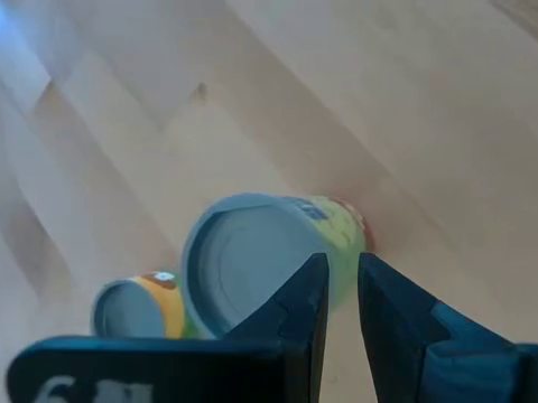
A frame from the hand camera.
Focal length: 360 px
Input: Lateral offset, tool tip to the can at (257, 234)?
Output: 3.0cm left.
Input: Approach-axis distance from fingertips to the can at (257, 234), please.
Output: 3.3cm.
